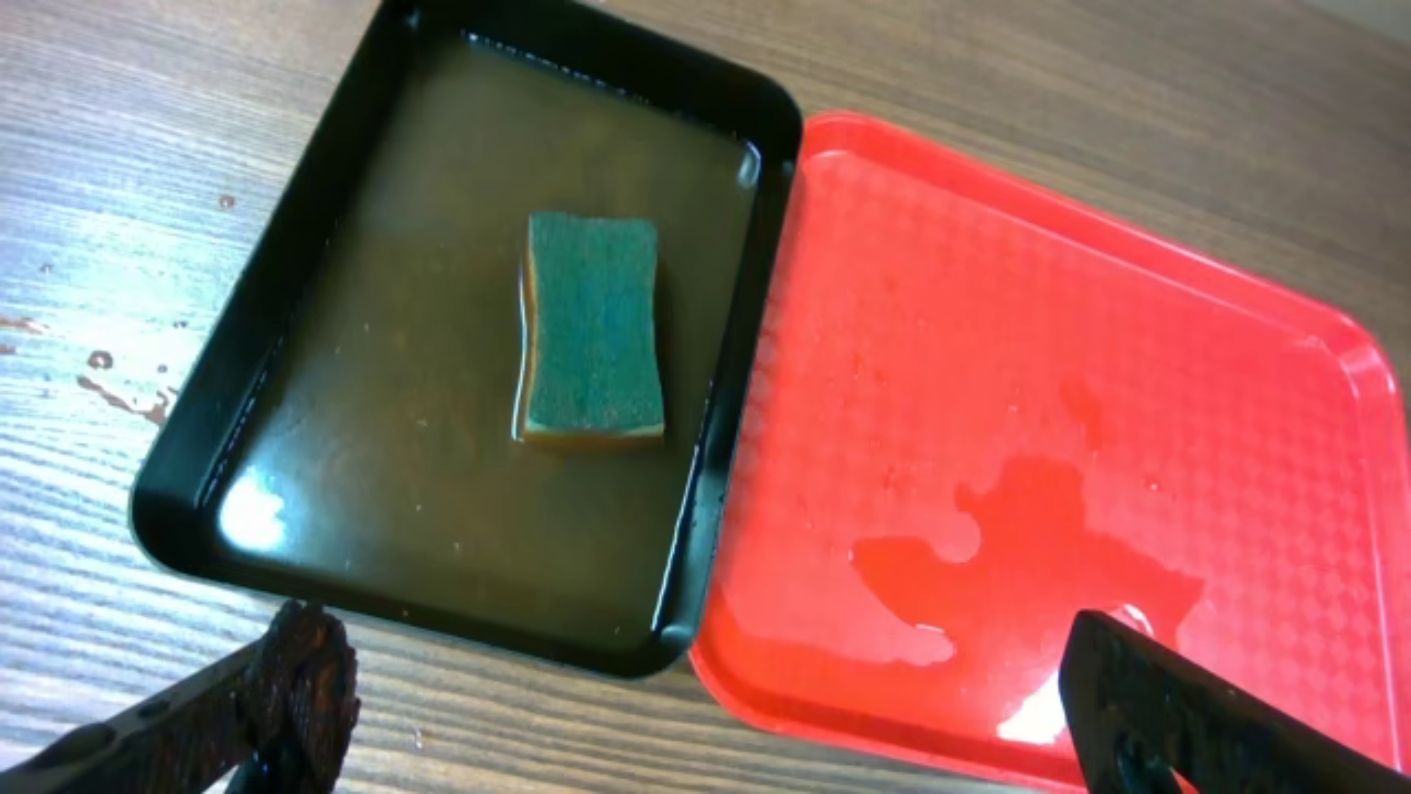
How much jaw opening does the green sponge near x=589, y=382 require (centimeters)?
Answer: Maybe 5.0 cm.
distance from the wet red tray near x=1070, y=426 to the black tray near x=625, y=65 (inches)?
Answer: Close to 11.3 in.
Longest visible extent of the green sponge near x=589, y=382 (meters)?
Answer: Around 0.092 m long.
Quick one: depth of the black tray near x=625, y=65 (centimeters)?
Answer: About 33.6 cm.
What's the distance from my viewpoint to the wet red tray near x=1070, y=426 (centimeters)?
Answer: Somewhere near 36.9 cm.
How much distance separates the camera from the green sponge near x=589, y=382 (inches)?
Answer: It's roughly 10.9 in from the lens.
